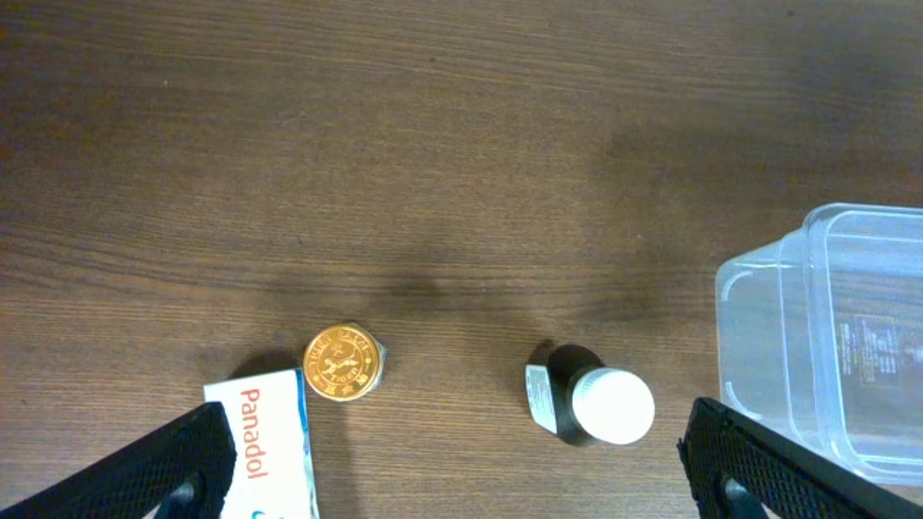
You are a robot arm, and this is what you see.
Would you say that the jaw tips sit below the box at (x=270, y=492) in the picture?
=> no
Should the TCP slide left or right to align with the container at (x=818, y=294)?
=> right
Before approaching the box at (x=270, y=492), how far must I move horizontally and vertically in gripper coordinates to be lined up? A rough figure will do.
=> left: 10 centimetres and down: 15 centimetres
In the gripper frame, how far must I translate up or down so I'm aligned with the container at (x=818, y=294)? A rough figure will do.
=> down: 4 centimetres
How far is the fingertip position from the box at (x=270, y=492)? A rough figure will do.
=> about 20 centimetres
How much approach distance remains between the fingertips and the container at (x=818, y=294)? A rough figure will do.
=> about 12 centimetres
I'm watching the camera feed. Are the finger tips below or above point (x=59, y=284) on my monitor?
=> below
